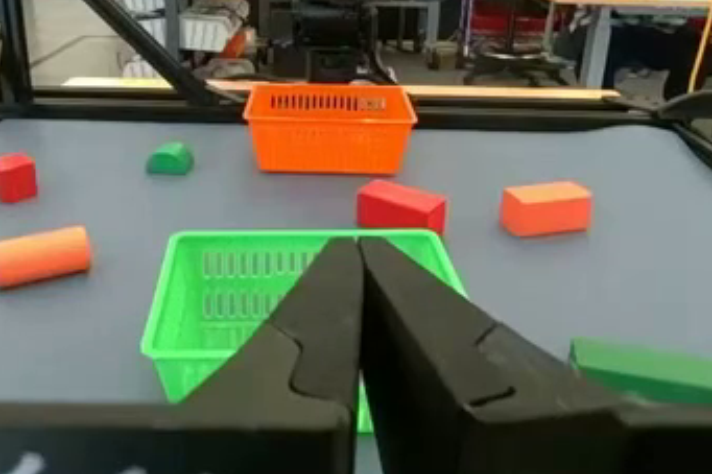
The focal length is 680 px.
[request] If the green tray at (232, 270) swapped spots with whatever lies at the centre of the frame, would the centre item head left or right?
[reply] left
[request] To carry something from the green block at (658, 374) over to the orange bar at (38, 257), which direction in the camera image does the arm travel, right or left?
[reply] left
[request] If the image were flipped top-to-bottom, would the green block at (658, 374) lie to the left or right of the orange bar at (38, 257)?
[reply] right
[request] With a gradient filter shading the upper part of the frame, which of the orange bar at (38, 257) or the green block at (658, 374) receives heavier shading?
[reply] the orange bar
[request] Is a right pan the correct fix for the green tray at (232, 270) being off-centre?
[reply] no
